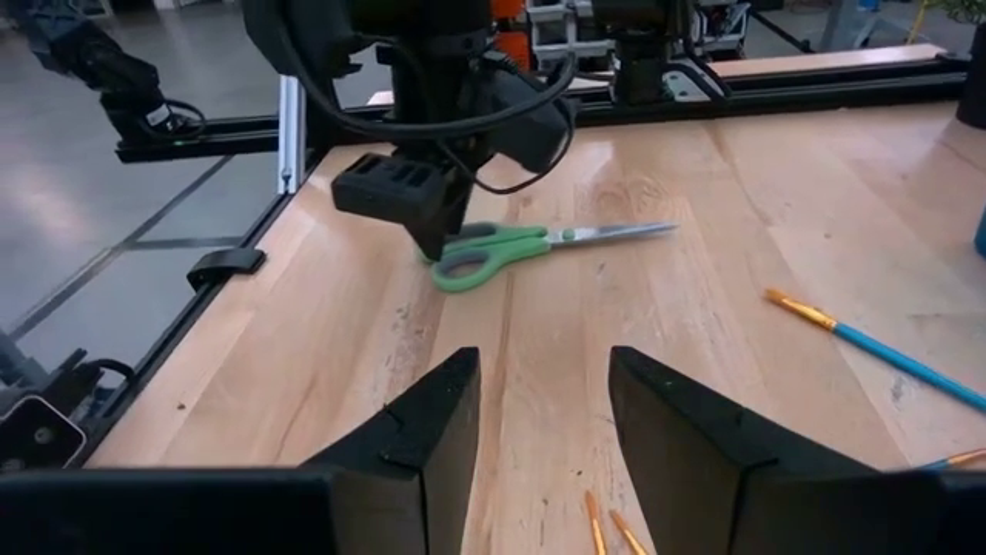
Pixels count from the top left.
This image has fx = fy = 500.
the grey blade near (580, 236) L-R distance from jaws: right 5 centimeters
the scissors near (487, 245) separation from fingertips: 27 centimeters
the grey blade near (580, 236) z distance from camera: 38 centimeters
